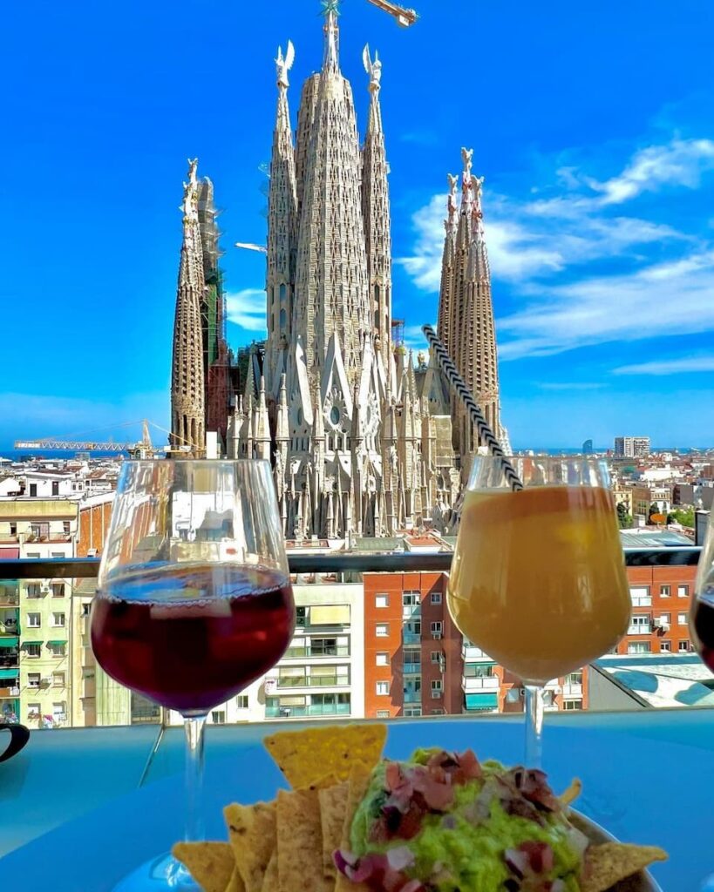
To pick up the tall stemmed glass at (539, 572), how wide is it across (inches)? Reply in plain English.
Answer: About 3.6 in, judging by the image.
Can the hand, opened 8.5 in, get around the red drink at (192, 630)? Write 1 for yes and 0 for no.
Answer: 1
